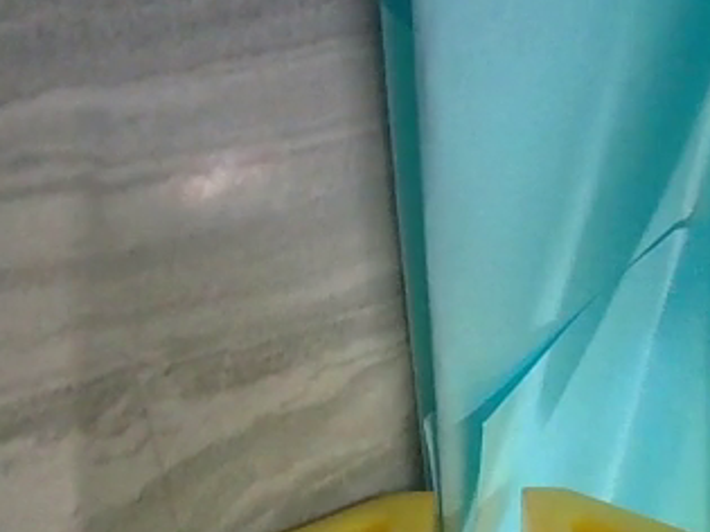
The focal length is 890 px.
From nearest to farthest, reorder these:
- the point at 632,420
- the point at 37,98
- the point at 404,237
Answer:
the point at 37,98, the point at 404,237, the point at 632,420

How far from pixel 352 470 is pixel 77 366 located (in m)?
0.032

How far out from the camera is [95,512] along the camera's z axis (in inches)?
2.73

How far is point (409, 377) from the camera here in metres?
0.087

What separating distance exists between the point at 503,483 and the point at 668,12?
5.3cm

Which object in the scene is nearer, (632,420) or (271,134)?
(271,134)

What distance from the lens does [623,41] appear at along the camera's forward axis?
8.2 centimetres

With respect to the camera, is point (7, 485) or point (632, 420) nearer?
point (7, 485)

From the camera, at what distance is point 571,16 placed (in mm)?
78

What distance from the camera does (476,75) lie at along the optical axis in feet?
0.245

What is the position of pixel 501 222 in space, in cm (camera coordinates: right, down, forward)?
(1.4, -0.4, 8.3)

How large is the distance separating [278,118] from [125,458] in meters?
0.028

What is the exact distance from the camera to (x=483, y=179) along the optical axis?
3.14 inches

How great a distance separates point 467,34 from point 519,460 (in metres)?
0.048

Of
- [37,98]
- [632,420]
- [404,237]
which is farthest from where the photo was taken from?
[632,420]

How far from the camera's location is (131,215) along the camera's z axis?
0.204 feet

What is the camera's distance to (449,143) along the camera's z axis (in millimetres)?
76

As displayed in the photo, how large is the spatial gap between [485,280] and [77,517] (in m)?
0.040

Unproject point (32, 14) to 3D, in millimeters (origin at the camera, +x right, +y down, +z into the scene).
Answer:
(-19, -15, 53)

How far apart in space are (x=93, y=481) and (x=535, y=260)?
0.146 feet

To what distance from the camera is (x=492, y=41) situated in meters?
0.074

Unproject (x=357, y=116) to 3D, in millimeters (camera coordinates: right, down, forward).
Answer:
(0, -12, 71)
